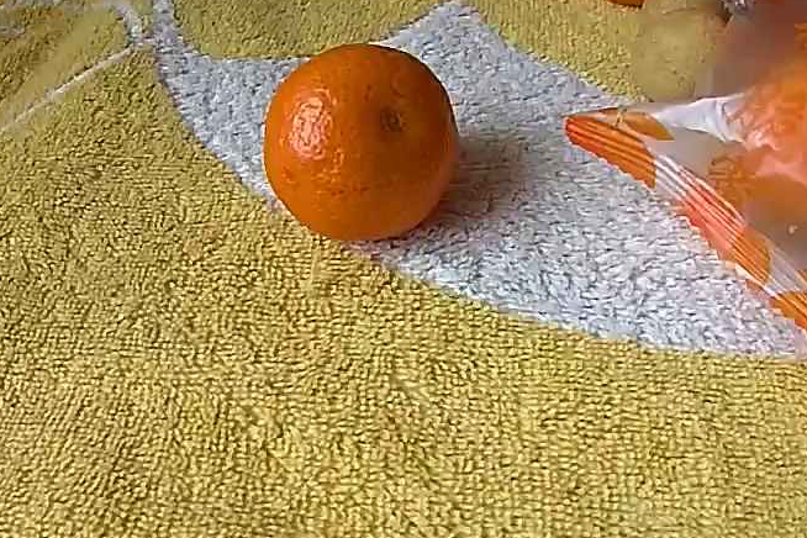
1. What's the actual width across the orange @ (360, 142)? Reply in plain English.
To fit around the orange @ (360, 142), the fingers should spread 3.7 cm.
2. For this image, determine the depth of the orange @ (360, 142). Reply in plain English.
Looking through the camera, the orange @ (360, 142) is about 13.5 cm away.
